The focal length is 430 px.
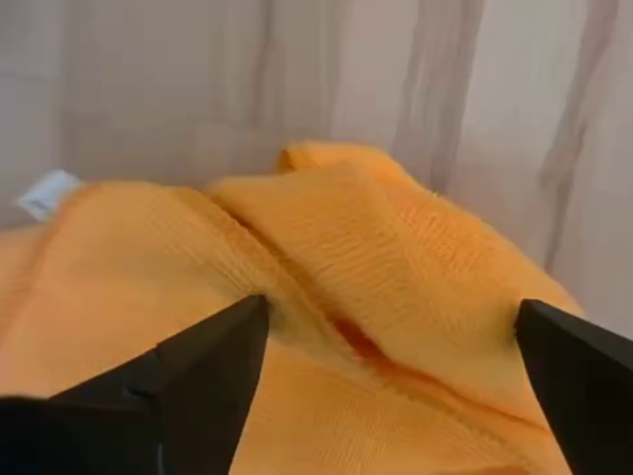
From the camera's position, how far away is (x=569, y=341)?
0.081 meters

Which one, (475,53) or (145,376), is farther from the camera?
(475,53)

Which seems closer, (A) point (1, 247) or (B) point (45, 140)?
(A) point (1, 247)

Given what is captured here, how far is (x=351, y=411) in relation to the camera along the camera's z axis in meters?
0.113

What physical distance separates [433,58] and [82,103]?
12.4 centimetres

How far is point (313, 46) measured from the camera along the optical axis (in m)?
0.150

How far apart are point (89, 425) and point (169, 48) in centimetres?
13.8

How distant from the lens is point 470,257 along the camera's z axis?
0.344ft

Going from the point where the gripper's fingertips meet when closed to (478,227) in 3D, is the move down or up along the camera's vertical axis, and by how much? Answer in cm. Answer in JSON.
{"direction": "up", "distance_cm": 2.2}

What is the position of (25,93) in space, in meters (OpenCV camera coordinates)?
(-0.099, -0.050, 0.156)

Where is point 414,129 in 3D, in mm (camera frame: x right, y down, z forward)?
(36, -39, 153)

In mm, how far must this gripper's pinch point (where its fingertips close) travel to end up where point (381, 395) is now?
22

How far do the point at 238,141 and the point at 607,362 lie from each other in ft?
0.425

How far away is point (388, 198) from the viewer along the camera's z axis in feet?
0.352

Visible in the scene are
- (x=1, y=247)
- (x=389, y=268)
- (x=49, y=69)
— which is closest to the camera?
(x=389, y=268)

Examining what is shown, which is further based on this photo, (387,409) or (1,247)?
(1,247)

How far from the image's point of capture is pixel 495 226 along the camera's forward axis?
158mm

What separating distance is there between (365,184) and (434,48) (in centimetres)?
7.3

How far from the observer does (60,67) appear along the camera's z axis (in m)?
0.154

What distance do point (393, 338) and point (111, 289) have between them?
76 millimetres

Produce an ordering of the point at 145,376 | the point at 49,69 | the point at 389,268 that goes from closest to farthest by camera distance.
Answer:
1. the point at 145,376
2. the point at 389,268
3. the point at 49,69

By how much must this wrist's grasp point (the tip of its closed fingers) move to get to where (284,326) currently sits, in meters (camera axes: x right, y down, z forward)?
(-0.029, 0.003, 0.002)

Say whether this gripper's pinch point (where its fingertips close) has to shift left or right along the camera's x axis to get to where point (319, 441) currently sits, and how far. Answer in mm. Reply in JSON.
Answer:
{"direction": "left", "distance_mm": 20}

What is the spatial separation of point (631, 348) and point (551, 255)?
0.095 m

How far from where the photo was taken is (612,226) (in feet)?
0.515

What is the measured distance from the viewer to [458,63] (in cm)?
14.9

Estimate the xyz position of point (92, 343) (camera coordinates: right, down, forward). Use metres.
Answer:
(-0.061, 0.029, 0.122)
